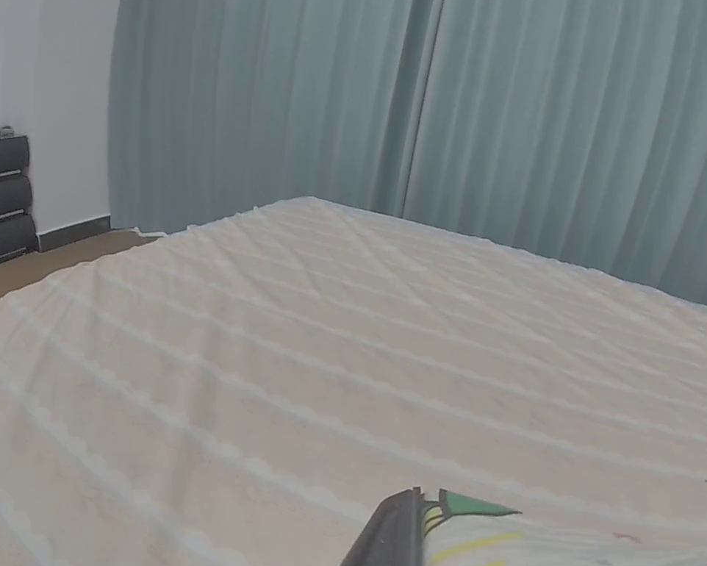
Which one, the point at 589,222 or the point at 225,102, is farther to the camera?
the point at 225,102

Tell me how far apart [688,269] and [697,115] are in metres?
0.555

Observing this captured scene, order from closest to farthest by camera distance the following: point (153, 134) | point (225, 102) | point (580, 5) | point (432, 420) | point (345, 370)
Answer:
point (432, 420) → point (345, 370) → point (580, 5) → point (225, 102) → point (153, 134)

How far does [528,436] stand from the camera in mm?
337

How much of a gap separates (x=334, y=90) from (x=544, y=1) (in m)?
0.790

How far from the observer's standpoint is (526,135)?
1.149 meters

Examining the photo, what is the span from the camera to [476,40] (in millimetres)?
1108

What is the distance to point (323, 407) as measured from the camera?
35.9 centimetres

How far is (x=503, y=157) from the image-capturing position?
47.27 inches

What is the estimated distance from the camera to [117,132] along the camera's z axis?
178.9 centimetres

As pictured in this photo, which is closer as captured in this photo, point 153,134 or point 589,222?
point 589,222

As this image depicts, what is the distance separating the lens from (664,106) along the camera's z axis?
93.7cm

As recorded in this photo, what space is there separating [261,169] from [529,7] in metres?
1.165

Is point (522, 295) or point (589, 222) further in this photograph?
point (589, 222)

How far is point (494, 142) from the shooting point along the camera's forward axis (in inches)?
47.09

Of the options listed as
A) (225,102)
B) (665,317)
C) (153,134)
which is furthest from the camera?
(153,134)

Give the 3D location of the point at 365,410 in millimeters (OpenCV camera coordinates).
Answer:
(10, 124, 360)

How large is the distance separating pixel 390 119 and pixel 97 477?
1311mm

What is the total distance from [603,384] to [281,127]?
4.637 feet

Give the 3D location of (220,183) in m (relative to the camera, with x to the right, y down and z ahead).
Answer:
(-0.588, -0.435, 1.644)

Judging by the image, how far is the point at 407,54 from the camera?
120.2 cm

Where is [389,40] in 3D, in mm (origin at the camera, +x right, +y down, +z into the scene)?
(101, -846, 1204)

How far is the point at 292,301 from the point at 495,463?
36.1 centimetres
